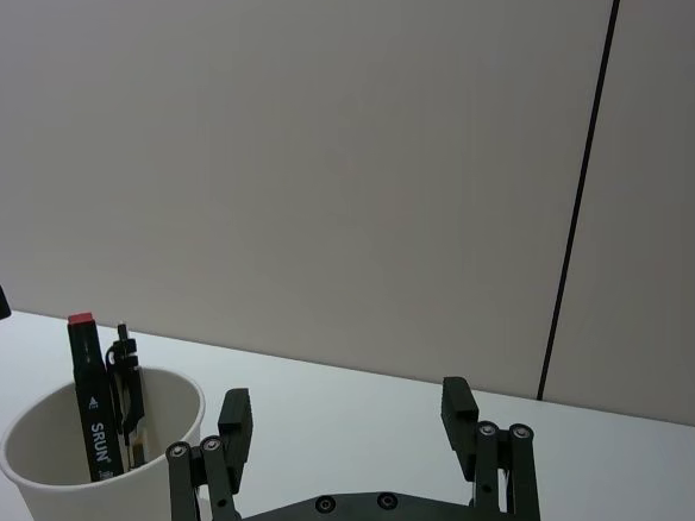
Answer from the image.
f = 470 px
Prompt: the depth at the surface at (395,394), in millimetres?
Response: 431

Prompt: the depth at the surface at (224,184), in millimetres?
Response: 427

Prompt: the depth at the surface at (48,121), in millimetres?
Response: 458

Prompt: the depth at the surface at (345,90), in millimetres?
Response: 367

Prompt: the depth at the surface at (224,465), in millimetres?
Response: 134

Prompt: the depth at the surface at (436,311), in millimetres?
Response: 416

